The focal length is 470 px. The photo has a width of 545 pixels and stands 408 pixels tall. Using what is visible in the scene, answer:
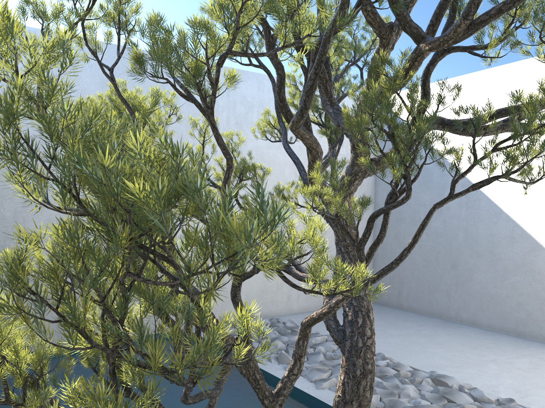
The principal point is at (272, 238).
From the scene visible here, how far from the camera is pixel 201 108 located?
1194 mm

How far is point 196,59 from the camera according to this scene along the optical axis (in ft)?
3.51

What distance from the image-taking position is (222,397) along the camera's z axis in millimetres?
3259

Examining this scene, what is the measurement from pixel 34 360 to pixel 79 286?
83cm

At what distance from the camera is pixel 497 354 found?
416 centimetres

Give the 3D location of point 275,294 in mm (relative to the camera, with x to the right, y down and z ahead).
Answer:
(40, 661, 5495)

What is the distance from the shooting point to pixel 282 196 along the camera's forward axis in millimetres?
2433

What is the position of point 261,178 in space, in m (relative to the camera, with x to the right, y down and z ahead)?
(-0.06, -0.33, 2.62)

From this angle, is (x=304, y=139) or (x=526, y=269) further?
(x=526, y=269)

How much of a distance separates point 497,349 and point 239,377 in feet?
7.88

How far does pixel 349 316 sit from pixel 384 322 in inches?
131

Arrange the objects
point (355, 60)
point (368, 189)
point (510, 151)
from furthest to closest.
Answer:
point (368, 189)
point (355, 60)
point (510, 151)

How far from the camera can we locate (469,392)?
127 inches

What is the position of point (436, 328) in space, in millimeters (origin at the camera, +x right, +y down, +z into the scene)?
(1763, 968, 5056)

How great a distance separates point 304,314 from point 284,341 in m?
1.20

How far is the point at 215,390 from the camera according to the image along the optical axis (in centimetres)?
111

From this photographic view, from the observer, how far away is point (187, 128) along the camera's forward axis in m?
4.76

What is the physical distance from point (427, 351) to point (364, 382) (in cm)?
238

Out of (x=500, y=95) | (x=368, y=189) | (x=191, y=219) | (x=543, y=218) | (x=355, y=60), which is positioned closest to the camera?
(x=191, y=219)

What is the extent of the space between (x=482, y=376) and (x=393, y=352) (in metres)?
0.79

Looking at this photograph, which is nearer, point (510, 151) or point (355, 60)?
point (510, 151)

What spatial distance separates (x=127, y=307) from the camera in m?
0.66

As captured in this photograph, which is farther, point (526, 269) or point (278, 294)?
point (278, 294)
